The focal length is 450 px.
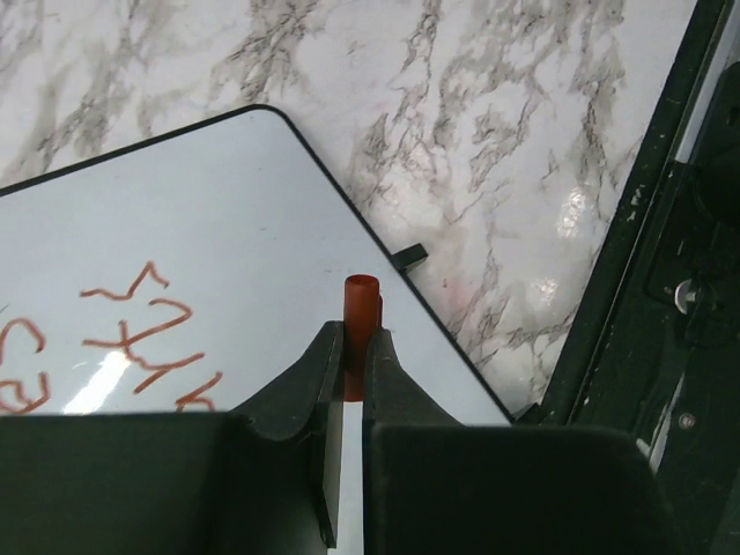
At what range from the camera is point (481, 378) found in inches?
13.24

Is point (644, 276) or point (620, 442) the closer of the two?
point (620, 442)

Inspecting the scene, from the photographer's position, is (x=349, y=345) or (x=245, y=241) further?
(x=245, y=241)

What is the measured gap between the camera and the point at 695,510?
345 millimetres

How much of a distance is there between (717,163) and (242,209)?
1.177 ft

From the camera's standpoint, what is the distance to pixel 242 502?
41 millimetres

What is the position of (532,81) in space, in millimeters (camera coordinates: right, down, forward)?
(134, -170, 379)

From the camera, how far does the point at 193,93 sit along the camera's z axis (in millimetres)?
411

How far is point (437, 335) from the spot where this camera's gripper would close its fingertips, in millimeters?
201

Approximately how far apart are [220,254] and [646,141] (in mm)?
348

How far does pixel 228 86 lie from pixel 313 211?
158 millimetres

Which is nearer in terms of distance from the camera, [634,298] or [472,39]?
[634,298]

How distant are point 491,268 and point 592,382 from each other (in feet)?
0.399

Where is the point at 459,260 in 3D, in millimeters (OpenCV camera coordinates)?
(72, -18, 377)

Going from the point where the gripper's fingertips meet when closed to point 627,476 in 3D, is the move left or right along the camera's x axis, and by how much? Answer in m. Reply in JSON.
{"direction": "right", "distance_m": 0.024}

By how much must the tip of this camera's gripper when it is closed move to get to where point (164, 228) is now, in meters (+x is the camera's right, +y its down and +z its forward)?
(-0.139, -0.057, 0.166)

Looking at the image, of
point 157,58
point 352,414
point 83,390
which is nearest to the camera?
point 352,414

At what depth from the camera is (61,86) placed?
426 millimetres

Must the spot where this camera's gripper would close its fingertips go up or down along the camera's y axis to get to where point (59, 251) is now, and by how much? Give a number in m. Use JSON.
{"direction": "up", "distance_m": 0.039}

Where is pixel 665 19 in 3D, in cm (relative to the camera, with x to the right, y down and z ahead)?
(24.1, -21.8, 37.0)

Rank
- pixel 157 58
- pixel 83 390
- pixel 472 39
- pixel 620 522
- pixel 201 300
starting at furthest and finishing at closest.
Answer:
1. pixel 157 58
2. pixel 472 39
3. pixel 201 300
4. pixel 83 390
5. pixel 620 522

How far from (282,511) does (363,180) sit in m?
0.353

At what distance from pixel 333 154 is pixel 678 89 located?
289 mm

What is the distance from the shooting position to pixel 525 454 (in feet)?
0.106

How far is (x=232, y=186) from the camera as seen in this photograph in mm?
342

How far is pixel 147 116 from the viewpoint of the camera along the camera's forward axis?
41.5 centimetres

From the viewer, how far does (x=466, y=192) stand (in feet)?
1.246
